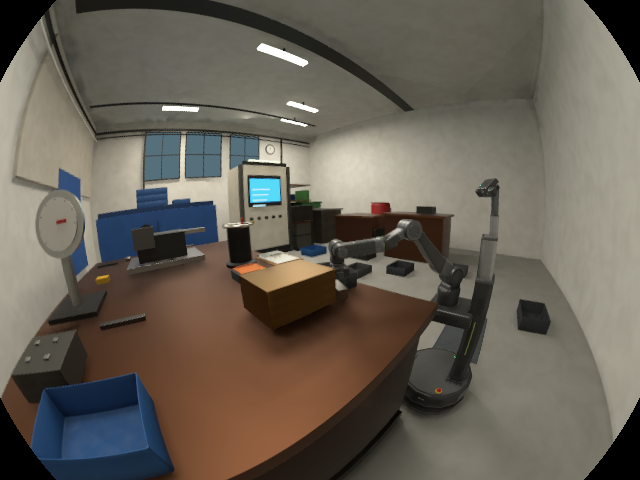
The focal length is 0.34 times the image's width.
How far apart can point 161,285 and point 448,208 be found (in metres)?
6.909

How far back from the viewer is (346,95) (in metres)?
5.275

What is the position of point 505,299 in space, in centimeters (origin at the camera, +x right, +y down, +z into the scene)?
(283.1, 90.8, 233.0)

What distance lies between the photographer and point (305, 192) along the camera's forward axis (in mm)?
8566

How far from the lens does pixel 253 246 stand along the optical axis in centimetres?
543.6

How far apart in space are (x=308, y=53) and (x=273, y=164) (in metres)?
3.074

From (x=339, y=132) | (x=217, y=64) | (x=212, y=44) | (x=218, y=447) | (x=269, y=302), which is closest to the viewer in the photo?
(x=218, y=447)

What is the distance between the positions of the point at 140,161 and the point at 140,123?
4.413 feet

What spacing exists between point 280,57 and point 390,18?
7.165ft

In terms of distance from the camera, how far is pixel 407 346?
0.650m

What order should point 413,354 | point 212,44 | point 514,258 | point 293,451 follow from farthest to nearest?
point 514,258 > point 212,44 > point 413,354 > point 293,451

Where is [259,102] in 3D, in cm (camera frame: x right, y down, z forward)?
(-183.2, -416.3, 541.5)

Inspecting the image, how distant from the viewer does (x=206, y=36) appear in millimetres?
2172

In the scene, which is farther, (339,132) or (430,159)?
(339,132)

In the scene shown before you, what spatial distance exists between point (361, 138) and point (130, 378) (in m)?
8.688

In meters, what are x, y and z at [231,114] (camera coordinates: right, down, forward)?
(-2.977, -4.222, 5.961)

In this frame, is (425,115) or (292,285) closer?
(292,285)

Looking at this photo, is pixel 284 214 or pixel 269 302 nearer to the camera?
pixel 269 302

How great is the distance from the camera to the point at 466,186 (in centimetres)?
519.8

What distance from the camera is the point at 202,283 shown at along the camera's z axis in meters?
1.244

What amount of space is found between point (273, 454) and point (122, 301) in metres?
1.233

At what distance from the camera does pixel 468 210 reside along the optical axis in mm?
5277

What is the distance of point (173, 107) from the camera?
13.610ft
